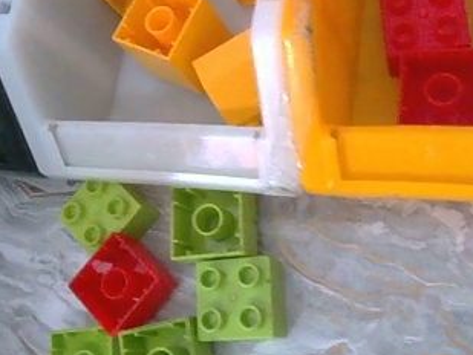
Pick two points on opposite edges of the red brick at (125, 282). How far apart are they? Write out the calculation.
Physical span ≈ 3.5 cm
Opposite edges: (93, 316), (153, 255)
Apparent span = √((153 − 93)² + (316 − 255)²) = 86 px
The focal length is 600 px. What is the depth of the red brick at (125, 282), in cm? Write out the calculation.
Depth = focal length × physical span ÷ apparent span = 600 × 3.5 ÷ 86 = 24.4 cm
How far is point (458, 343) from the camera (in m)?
0.220
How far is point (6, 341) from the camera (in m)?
0.288
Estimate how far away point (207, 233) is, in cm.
24.7
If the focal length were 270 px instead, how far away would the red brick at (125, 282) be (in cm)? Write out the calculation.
Depth = focal length × physical span ÷ apparent span = 270 × 3.5 ÷ 86 = 11.0 cm
